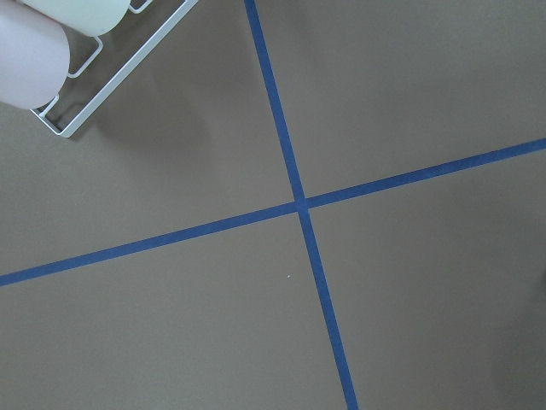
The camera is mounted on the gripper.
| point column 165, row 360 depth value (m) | 0.381 |
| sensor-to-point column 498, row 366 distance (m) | 0.363 |
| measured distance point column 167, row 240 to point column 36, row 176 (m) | 0.147 |
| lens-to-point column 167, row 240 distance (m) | 0.383 |
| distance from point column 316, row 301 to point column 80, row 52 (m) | 0.333 |
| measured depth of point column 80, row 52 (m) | 0.389 |
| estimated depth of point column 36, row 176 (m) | 0.393 |
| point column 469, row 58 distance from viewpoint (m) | 0.370 |
